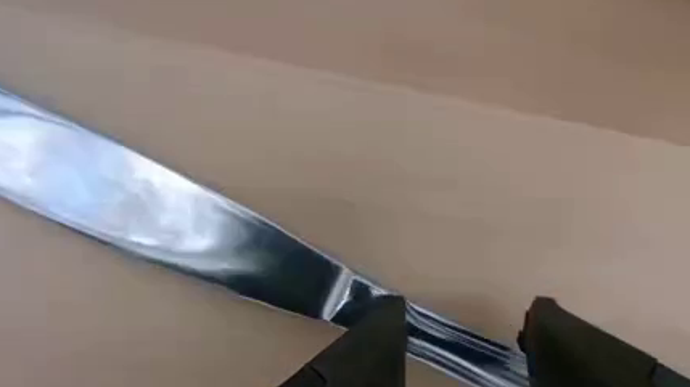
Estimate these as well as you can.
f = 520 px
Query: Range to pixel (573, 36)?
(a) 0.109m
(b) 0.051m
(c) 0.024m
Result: a
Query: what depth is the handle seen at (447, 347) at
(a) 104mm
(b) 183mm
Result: a
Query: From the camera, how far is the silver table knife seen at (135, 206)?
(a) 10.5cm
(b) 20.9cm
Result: a
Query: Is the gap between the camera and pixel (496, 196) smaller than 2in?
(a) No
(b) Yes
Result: a
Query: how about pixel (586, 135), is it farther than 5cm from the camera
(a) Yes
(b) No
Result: a
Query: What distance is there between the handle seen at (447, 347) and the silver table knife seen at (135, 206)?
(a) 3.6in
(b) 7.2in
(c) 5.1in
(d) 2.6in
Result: d
